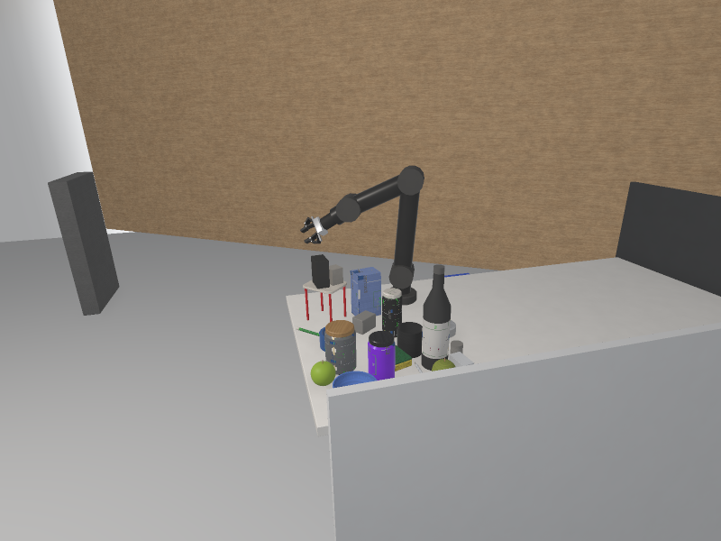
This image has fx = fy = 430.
Query: Checking: how far is the jar @ 391,310 from my camera right now, in feet? Answer in a sentence.
Result: Its depth is about 4.4 feet.
Query: How far is the bottle @ 435,322 from where the picture was taken, in feet? Answer in a sentence.
Result: That's 3.8 feet.
Query: what's the real distance the bottle @ 435,322 to the mug @ 410,340
(Unit: feet) Tell me briefly.
Result: Around 0.4 feet, point to point.
Query: i need the depth for the mug @ 410,340
(Unit: feet) Answer in a sentence.
Result: It's 4.1 feet away.
Query: What is the depth value of the surface at 440,367, in feet? Tell me briefly.
Result: About 3.7 feet.
Query: How far is the surface at 175,440 from where the picture was taken, in feet? Tell me briefly.
Result: Looks like 6.1 feet.
Query: what depth is the surface at 339,294 at
(Unit: feet) Tell me briefly.
Result: Looks like 5.7 feet.
Query: Any idea how far the surface at 175,440 is from the jar @ 391,310, in feet? Tell me briefly.
Result: Around 3.9 feet, point to point.
